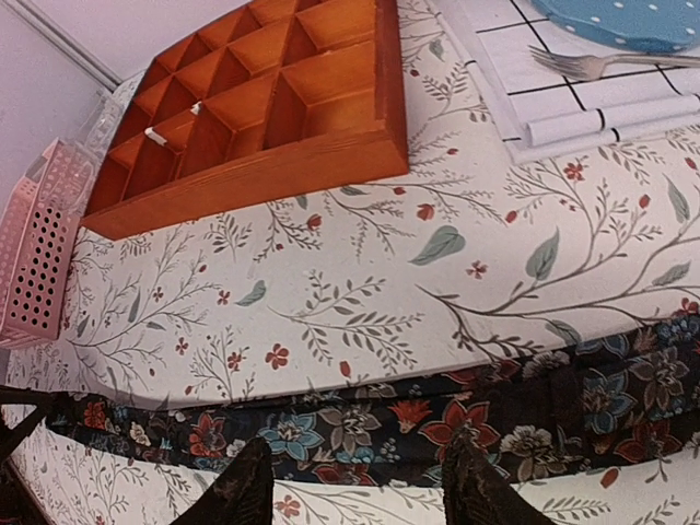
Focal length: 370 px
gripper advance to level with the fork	18 centimeters
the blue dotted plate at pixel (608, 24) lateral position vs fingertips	20 centimeters to the right
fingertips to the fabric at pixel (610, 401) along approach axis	3 centimeters
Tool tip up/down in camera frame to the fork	up
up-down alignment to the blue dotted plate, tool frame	17 centimeters up
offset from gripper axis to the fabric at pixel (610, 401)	12 centimeters to the right, then 3 centimeters down
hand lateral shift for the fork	17 centimeters to the right
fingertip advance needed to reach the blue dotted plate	20 centimeters
